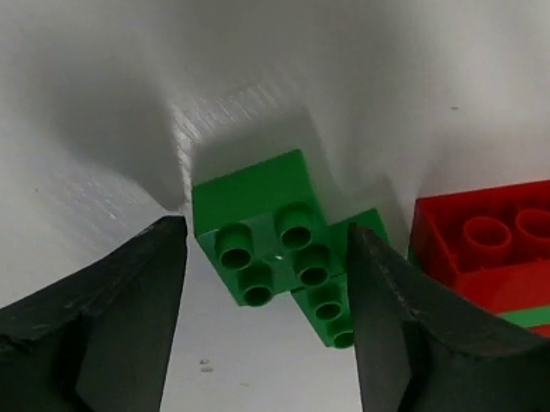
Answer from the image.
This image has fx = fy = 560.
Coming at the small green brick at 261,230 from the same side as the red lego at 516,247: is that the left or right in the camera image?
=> right
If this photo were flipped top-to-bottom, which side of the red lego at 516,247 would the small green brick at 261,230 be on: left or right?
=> left
